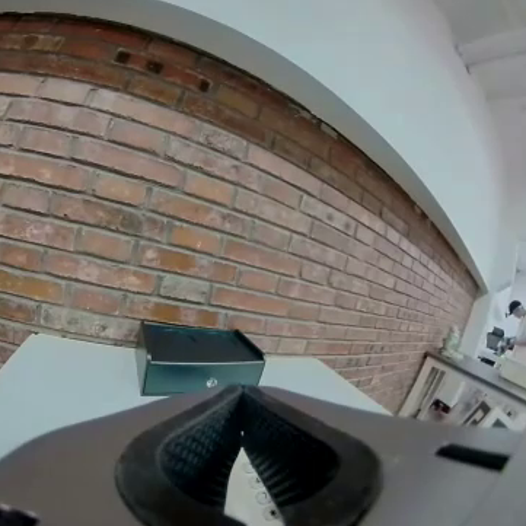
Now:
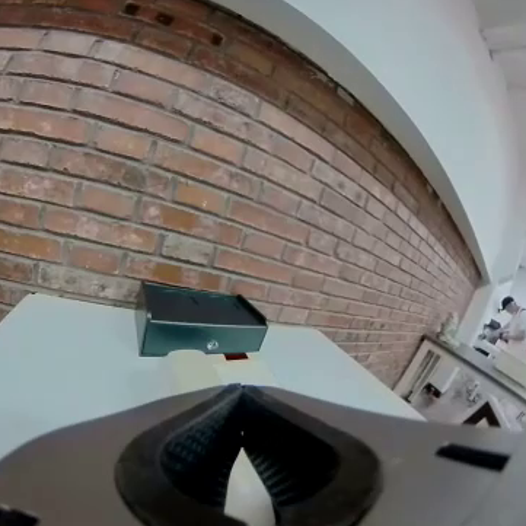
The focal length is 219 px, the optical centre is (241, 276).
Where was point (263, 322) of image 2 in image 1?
[260, 357]
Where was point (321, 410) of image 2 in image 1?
on the gripper
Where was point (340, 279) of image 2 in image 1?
[335, 306]
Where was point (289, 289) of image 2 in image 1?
[285, 320]
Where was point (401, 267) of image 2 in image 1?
[396, 289]
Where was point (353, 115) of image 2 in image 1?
[337, 148]
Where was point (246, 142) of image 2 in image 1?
[237, 183]
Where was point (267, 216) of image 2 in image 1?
[260, 252]
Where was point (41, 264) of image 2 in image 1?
[44, 305]
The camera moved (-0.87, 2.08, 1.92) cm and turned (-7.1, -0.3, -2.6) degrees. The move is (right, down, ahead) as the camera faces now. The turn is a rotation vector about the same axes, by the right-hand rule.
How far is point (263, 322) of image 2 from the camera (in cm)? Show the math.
Match in image 1: (260, 357)
Lens distortion: small
With the camera's turn undone = (260, 357) rotated by (7.1, 0.3, 2.6) degrees = (257, 328)
Shift in x = 257 - 263 = -6 px, too small to triangulate
Depth by eye ≈ 44.6 cm
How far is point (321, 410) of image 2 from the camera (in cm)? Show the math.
Match in image 1: it moves with the camera, so can't triangulate
Depth by eye ≈ 7.8 cm
